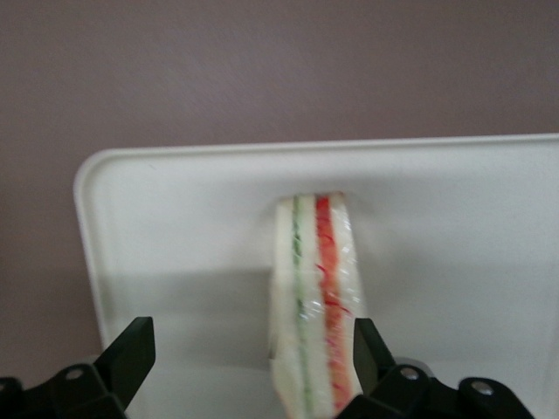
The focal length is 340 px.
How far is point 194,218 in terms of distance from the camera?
254 millimetres

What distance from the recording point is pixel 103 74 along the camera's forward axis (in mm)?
230

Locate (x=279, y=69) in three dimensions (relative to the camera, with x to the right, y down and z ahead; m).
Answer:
(-0.002, -0.098, 0.229)

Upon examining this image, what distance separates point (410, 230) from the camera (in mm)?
256

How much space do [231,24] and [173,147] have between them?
91 mm

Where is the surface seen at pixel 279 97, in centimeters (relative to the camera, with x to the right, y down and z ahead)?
(-0.2, -8.1, 23.3)

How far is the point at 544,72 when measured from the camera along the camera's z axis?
22.9 cm

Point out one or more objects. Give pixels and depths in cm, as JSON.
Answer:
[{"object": "cream tray", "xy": [175, 226], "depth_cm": 25.6}, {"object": "sandwich", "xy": [317, 305], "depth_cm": 19.9}]

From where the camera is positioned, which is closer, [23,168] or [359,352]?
[359,352]

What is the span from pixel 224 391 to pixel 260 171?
19.3 cm

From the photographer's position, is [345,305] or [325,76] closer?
[345,305]

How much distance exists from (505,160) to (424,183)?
59mm

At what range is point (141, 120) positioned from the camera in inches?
9.34

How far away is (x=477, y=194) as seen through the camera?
0.249 meters

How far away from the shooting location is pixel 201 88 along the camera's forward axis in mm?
232

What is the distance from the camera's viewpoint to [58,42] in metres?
0.225

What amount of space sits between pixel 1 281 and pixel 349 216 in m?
0.279

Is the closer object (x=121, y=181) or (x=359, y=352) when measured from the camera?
(x=359, y=352)
